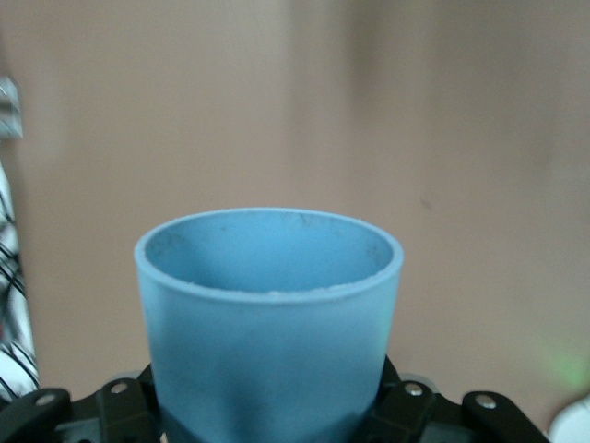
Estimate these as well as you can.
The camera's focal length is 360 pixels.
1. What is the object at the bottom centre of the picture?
It is a blue cup.
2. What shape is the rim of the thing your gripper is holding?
Its rim is round, looking like an oval from this angle.
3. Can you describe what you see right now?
I see a plain blue cup between the black fingers of my gripper, against a blurry beige-brown surface, with a black-and-white patterned item partly visible at the left edge.
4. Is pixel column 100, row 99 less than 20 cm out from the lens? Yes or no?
No.
